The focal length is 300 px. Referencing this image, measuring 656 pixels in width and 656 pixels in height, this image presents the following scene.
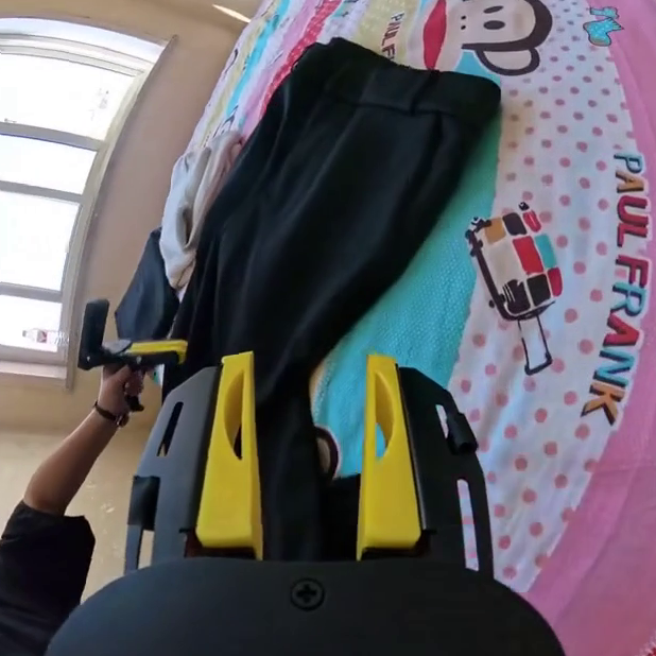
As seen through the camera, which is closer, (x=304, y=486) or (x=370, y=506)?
(x=370, y=506)

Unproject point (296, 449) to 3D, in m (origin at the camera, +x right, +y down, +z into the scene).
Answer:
(-0.029, 0.115, 0.268)

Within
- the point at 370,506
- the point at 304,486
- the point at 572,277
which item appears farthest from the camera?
the point at 304,486

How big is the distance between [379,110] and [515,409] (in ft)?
1.03

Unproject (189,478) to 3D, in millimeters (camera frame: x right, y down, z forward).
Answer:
(-35, 38, 64)

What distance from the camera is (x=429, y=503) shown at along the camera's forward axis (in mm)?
62

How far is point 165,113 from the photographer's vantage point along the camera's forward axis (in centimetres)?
114.3

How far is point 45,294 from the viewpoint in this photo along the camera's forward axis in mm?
1139

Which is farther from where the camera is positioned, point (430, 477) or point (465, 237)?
point (465, 237)

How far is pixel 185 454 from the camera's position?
0.07 meters

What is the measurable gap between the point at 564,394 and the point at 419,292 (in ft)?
0.42

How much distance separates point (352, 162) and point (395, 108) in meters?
0.08

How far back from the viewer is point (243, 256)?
37.9cm

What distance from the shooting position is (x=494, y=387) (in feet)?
0.59

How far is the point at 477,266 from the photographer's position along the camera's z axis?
8.01 inches

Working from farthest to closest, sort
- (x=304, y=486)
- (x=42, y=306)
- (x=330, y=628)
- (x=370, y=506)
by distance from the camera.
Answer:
1. (x=42, y=306)
2. (x=304, y=486)
3. (x=370, y=506)
4. (x=330, y=628)

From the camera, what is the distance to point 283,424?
285 mm

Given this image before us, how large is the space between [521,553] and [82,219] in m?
1.80

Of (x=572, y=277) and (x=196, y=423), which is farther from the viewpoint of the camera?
(x=572, y=277)

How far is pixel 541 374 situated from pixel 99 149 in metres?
1.90

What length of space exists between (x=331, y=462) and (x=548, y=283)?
0.23m

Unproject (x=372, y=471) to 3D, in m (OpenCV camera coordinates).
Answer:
(0.012, 0.036, 0.070)

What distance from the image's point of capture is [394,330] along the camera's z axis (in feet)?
0.79
